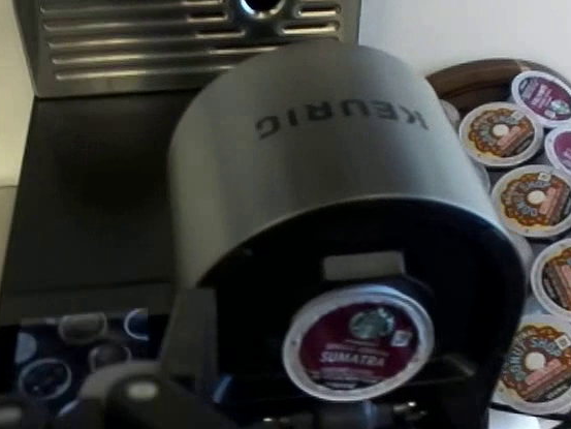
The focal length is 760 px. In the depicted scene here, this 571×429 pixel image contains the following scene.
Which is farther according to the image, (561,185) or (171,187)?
(561,185)

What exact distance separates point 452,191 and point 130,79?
11.31 inches

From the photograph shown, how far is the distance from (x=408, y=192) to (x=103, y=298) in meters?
0.178

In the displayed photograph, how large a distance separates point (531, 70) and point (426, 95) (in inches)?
11.37

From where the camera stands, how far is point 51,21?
1.426ft

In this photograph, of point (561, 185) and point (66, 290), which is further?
point (561, 185)

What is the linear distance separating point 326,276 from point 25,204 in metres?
0.219

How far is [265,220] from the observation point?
22.0 cm

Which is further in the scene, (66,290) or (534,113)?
(534,113)

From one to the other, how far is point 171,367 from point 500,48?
0.470 m

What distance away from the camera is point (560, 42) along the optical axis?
0.543 meters

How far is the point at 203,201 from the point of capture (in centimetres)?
24.8

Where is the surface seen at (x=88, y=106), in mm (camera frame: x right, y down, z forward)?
(-120, -65, 462)

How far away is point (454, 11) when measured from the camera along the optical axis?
1.687 feet

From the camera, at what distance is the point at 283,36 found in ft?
1.527

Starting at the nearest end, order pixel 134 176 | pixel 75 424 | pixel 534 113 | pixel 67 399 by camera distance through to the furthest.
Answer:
pixel 75 424, pixel 67 399, pixel 134 176, pixel 534 113

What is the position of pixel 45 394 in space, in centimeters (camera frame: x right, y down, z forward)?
(-9.8, 7.4, 30.6)

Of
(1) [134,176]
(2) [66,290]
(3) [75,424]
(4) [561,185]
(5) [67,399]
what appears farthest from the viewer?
(4) [561,185]

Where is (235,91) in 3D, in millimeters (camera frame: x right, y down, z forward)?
(-18, -44, 271)

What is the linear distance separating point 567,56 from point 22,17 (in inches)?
14.62

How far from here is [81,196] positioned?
0.397 meters

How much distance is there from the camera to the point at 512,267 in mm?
246

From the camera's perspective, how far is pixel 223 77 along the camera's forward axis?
282mm
